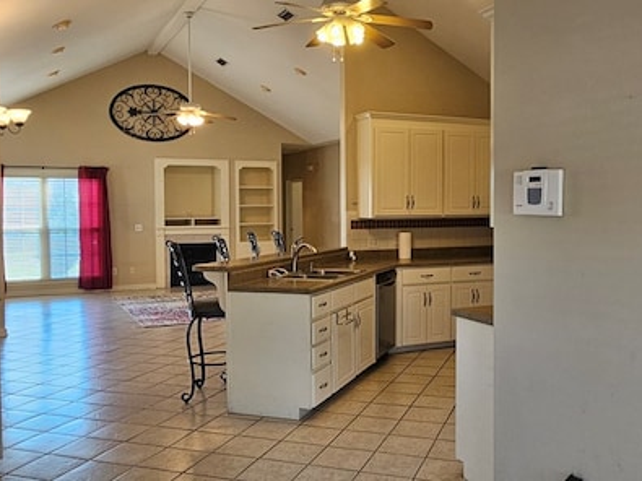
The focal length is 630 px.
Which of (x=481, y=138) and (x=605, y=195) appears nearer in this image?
(x=605, y=195)

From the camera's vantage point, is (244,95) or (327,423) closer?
(327,423)

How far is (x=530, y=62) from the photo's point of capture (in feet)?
6.52

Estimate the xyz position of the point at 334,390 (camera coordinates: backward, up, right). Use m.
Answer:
(-4.37, -1.04, 0.09)

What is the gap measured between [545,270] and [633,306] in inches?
13.1

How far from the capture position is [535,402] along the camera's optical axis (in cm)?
198

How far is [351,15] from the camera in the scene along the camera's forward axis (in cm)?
437

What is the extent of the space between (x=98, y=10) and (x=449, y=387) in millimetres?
5532

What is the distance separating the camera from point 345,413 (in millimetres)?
4206

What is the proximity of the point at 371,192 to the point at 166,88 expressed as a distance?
21.0 ft

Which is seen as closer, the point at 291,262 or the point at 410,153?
the point at 291,262

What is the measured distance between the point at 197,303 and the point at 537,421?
3.16m

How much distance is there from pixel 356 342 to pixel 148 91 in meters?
7.82

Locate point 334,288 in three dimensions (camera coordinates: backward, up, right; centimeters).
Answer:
(-436, -33, 9)

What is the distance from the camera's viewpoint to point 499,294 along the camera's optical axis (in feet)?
7.00

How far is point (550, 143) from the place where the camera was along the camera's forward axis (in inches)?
75.2

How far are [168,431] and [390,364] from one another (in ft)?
7.14

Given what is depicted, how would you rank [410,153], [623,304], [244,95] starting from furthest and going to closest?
[244,95] > [410,153] > [623,304]

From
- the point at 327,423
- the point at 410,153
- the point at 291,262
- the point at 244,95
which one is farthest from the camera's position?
the point at 244,95

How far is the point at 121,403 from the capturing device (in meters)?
4.59

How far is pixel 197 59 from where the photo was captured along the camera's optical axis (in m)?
10.6

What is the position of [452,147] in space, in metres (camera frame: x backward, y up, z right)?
(-6.42, 0.96, 1.35)

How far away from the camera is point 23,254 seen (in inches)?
420
